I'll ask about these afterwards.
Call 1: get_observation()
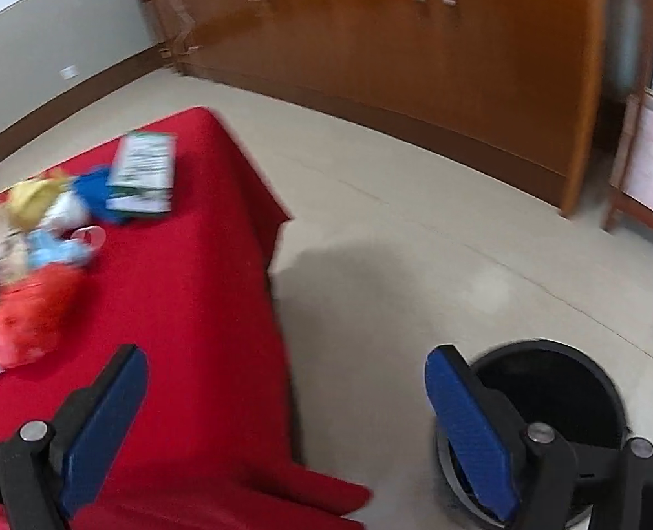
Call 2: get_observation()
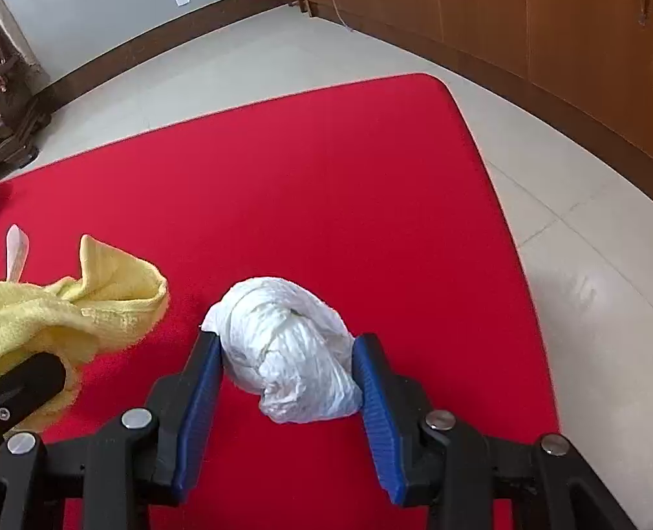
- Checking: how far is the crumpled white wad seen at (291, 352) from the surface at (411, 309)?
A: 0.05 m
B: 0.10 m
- B
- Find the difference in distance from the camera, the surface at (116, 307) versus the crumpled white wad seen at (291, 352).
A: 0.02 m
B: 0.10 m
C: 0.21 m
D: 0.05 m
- D
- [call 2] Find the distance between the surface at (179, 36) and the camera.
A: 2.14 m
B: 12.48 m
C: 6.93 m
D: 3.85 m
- A
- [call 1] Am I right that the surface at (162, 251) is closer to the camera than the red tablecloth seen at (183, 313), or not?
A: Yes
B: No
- B
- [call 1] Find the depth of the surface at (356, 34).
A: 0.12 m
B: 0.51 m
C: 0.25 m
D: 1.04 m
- D
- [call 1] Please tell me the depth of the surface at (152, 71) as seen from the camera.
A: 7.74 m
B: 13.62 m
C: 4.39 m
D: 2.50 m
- D
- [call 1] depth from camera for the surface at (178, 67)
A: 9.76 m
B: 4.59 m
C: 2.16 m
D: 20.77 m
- C
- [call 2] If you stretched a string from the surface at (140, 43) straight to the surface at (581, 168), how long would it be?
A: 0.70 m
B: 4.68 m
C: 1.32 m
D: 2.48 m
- D
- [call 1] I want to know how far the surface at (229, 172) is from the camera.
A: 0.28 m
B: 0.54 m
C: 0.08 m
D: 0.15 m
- B
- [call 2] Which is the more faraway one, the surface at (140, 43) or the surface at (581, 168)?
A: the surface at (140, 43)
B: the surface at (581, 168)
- A
